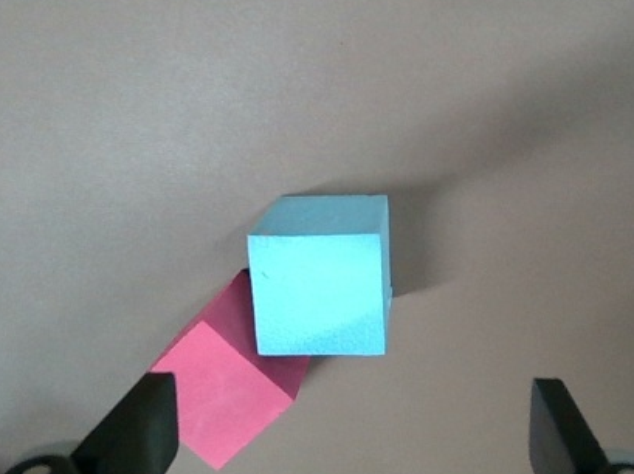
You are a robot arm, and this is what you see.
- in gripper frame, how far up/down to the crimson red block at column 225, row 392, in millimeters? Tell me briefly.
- You'd move 49 millimeters down.
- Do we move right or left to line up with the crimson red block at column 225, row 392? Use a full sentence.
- Relative to the end effector, the crimson red block at column 225, row 392 falls on the left.
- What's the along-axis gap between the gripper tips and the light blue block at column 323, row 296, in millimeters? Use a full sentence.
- Counting only the direction the gripper points, the light blue block at column 323, row 296 is ahead of the jaw tips by 104 millimeters.
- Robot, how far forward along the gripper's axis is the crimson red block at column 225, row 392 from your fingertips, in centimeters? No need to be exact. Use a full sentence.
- The approach-axis offset between the TCP and the crimson red block at column 225, row 392 is 12 centimeters.
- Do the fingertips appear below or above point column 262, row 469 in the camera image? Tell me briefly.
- In the camera image, the fingertips are above point column 262, row 469.
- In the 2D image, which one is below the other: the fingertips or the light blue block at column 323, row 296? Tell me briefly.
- In the 2D image, the fingertips are below the light blue block at column 323, row 296.
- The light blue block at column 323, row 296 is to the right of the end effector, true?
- no
